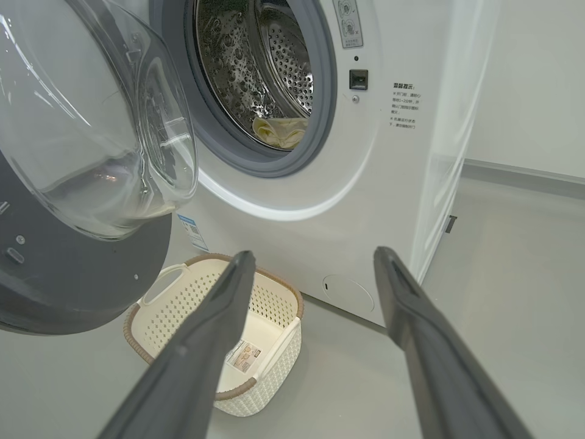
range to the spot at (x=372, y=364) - 55.2 cm
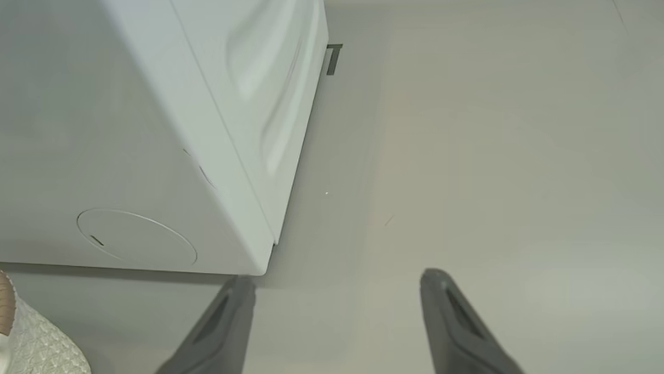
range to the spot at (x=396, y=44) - 69.0 cm
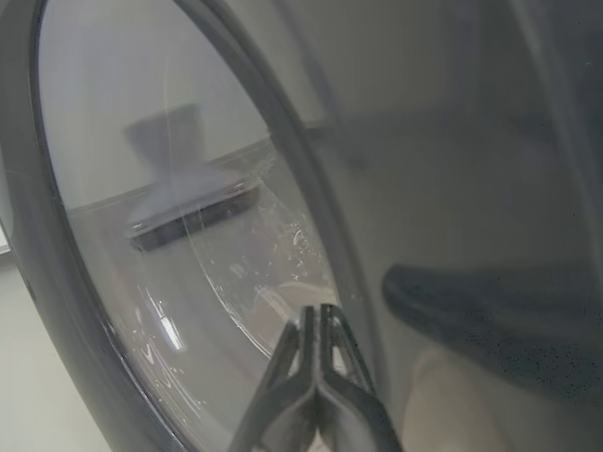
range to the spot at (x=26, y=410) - 74.4 cm
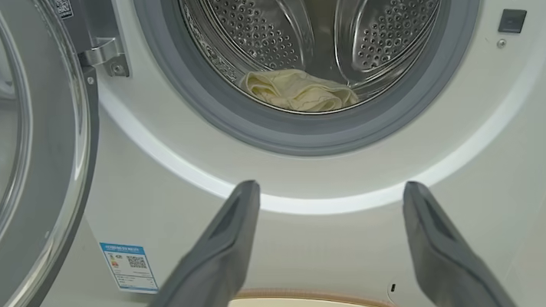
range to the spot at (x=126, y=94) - 44.1 cm
